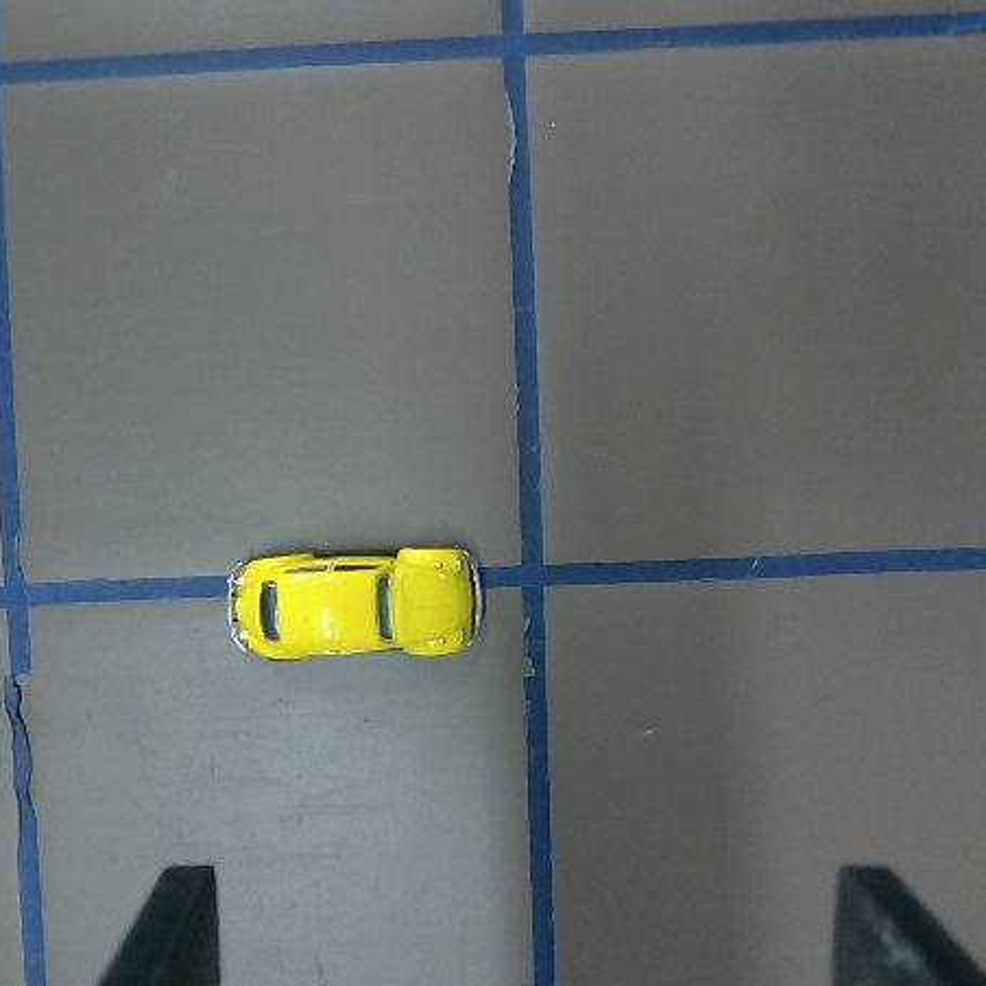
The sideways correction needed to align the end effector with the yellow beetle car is 0.074 m left.
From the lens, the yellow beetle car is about 0.441 m away.
